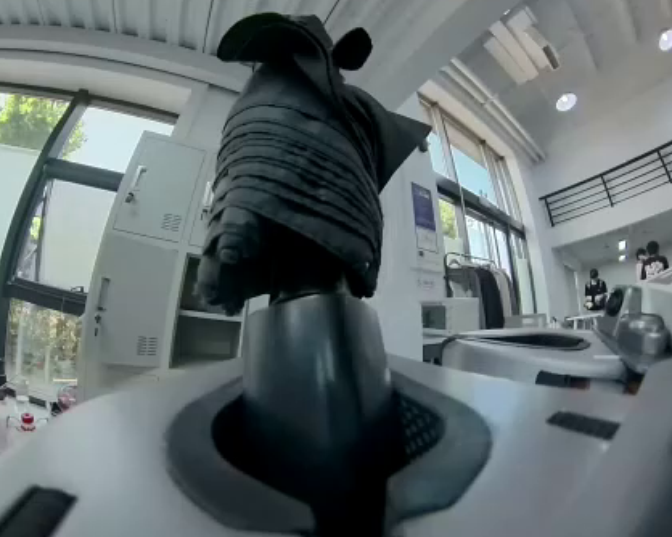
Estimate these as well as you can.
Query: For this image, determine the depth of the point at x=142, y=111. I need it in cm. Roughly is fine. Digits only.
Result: 130
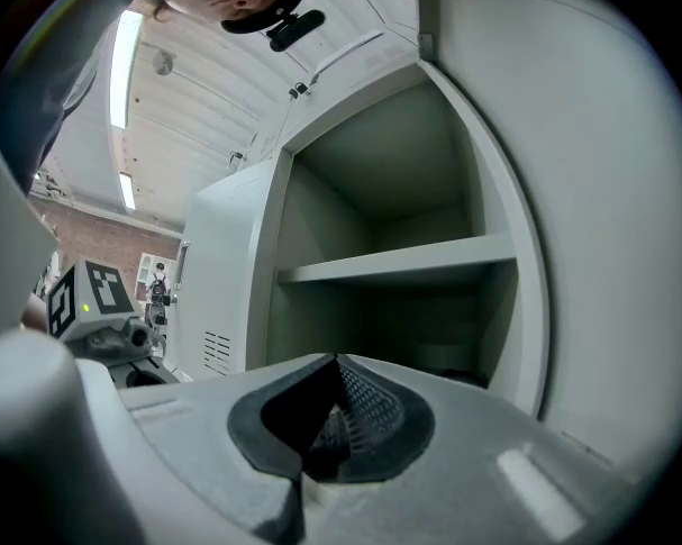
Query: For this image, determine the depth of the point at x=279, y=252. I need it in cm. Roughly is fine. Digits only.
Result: 24
